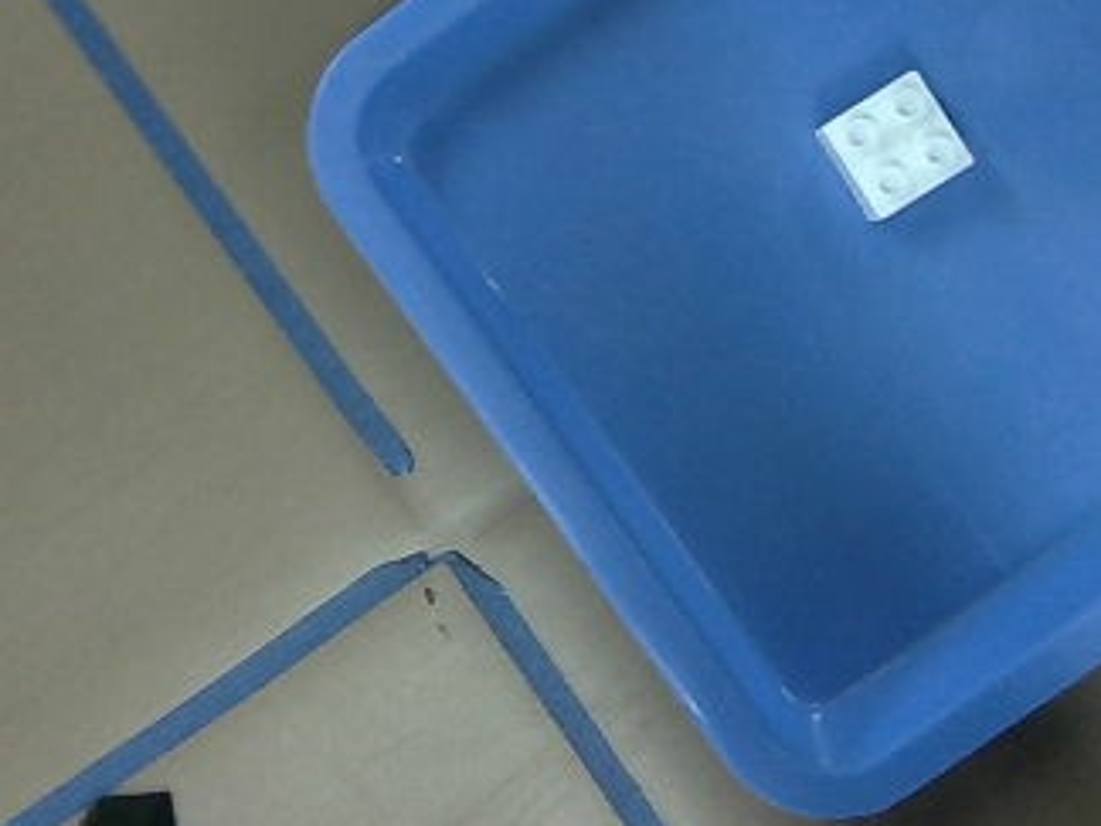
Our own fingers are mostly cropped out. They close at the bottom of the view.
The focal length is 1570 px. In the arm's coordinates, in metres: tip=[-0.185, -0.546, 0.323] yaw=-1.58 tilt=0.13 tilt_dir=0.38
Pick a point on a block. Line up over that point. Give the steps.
Block: at (895, 147)
Where the gripper would land: (640, 442)
Error right in the picture ~ 0.078 m
Error up in the picture ~ 0.091 m
Picture right, in the arm's axes = (cos(yaw), sin(yaw)) = (cos(-1.58), sin(-1.58)) = (-0.009, -1.000)
Picture up, in the arm's axes = (-sin(yaw), cos(yaw)) = (1.000, -0.009)
Move = error right * picture right + error up * picture up = 0.078 * (-0.009, -1.000) + 0.091 * (1.000, -0.009) = (0.090, -0.079) m
Target = tip + move = (-0.185, -0.546) + (0.090, -0.079) = (-0.095, -0.625) m
Distance to move = sqrt(0.090**2 + (-0.079)**2) = 0.120 m
Lined up to begin with (within 0.02 m)? 0.120 >= 0.02, so no
